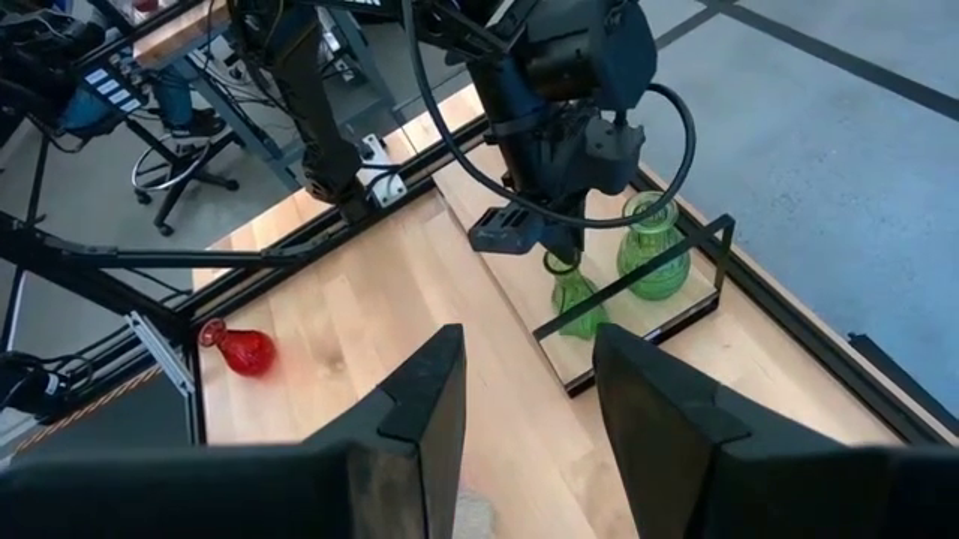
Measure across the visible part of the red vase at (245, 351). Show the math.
True span ~ 10.6 cm
Edge pixels: (198, 337), (272, 360)
Span in the image = sqrt((272 - 198)**2 + (360 - 337)**2) = 77 px
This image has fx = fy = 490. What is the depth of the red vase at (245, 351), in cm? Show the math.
Depth = focal length * true span / span in the image = 490 * 10.6 / 77 = 67.5 cm
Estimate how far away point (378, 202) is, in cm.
81.4
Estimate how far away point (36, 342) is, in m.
2.331
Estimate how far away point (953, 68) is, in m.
1.591
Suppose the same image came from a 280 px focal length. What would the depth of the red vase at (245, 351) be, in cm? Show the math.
Depth = focal length * true span / span in the image = 280 * 10.6 / 77 = 38.5 cm
